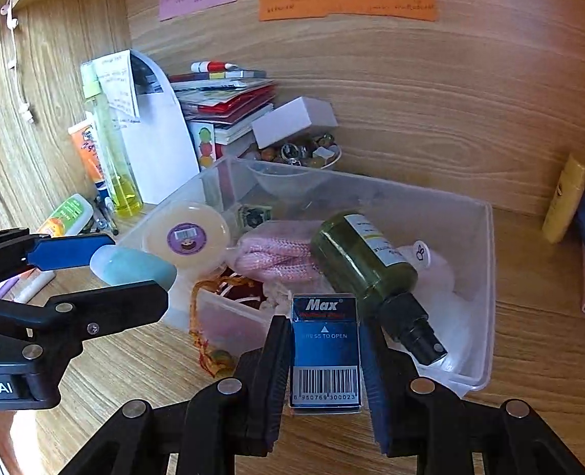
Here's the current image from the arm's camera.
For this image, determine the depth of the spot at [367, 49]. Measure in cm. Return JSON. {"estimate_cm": 29.7}
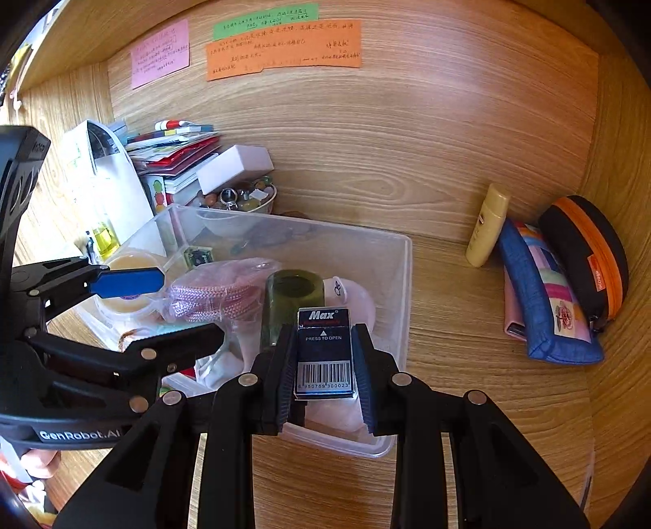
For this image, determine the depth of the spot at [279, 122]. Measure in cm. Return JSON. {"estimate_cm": 27.5}
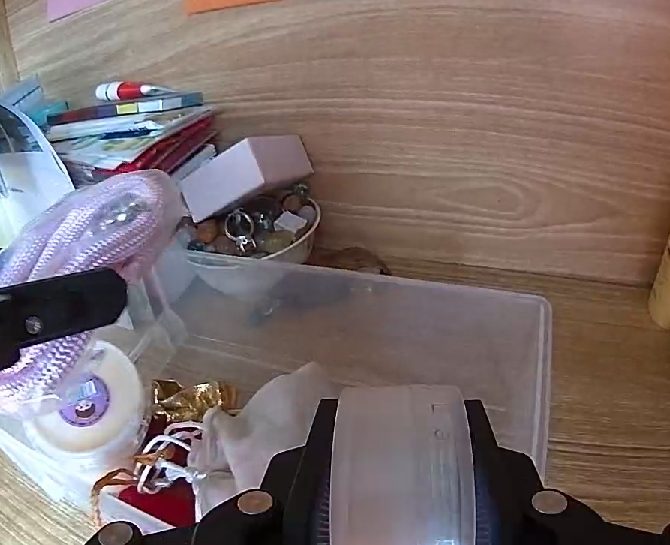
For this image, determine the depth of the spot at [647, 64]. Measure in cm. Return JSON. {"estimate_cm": 22.5}
